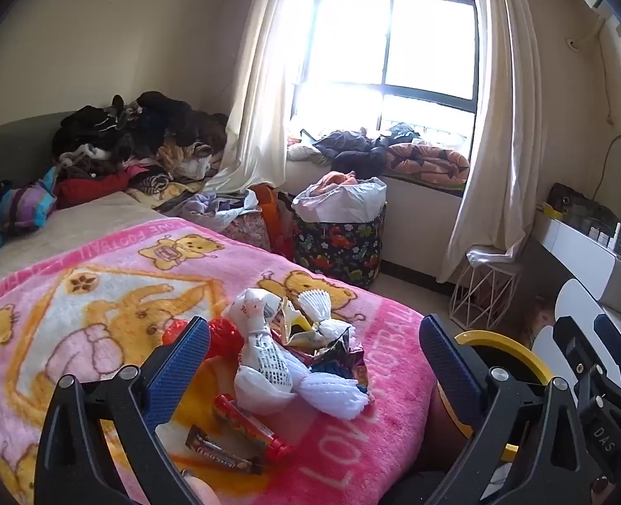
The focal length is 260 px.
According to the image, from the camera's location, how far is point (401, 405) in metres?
0.283

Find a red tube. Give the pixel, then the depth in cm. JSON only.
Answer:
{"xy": [251, 424], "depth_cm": 20.5}

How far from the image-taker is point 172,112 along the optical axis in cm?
132.9

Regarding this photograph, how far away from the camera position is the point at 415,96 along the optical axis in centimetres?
181.2

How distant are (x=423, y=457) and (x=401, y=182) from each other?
1.472m

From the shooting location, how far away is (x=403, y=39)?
1.650 meters

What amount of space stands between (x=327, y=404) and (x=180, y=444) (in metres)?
0.163

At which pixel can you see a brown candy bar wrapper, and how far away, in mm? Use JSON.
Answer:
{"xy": [224, 449], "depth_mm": 194}

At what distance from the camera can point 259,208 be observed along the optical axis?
1637 millimetres

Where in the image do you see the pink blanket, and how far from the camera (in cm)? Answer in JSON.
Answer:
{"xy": [103, 286], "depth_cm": 40.0}

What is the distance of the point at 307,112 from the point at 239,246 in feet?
7.149

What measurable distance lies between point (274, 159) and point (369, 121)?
1012 millimetres

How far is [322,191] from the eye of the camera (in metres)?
1.309

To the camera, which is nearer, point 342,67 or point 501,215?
point 501,215

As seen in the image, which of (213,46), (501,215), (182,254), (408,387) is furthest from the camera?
(213,46)

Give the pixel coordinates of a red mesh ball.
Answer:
(225, 338)

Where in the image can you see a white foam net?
(335, 392)

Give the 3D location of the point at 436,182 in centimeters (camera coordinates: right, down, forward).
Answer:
(75.7, -41.9, 136.8)

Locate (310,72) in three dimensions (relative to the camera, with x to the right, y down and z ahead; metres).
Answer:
(0.004, -1.892, 2.221)

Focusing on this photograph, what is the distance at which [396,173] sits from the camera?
1484 millimetres

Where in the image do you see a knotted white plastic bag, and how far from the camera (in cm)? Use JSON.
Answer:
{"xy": [261, 360], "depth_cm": 23.4}

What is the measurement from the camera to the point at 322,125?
215.0 cm

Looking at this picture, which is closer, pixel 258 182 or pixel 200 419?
pixel 200 419
